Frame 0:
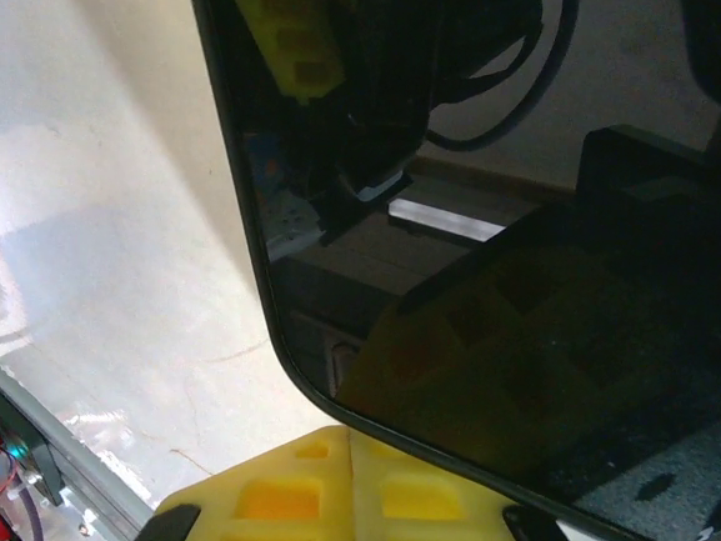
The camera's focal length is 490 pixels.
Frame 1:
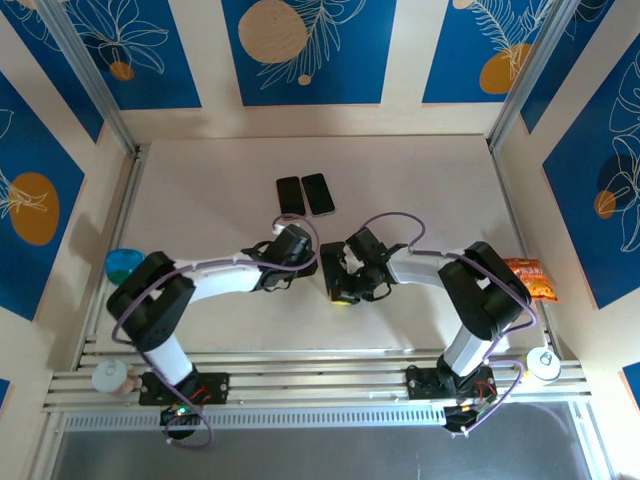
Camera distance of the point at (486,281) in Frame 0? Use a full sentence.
The point at (486,281) in Frame 0 is at a depth of 0.065 metres.
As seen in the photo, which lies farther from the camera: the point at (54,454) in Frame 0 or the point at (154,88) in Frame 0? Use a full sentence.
For the point at (54,454) in Frame 0 versus the point at (154,88) in Frame 0, the deeper object is the point at (54,454) in Frame 0.
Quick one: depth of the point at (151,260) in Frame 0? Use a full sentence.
From the lens, the point at (151,260) in Frame 0 is about 0.115 metres away.
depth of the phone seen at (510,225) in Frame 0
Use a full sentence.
From the look of it, the phone seen at (510,225) in Frame 0 is 0.060 metres from the camera.
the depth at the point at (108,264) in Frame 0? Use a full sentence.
The point at (108,264) in Frame 0 lies at roughly 0.131 metres from the camera.
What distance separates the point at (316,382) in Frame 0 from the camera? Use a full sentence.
Seen from the camera, the point at (316,382) in Frame 0 lies at a depth of 0.091 metres.
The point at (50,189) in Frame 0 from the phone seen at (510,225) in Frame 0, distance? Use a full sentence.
The 3D distance between the point at (50,189) in Frame 0 and the phone seen at (510,225) in Frame 0 comes to 0.129 metres.
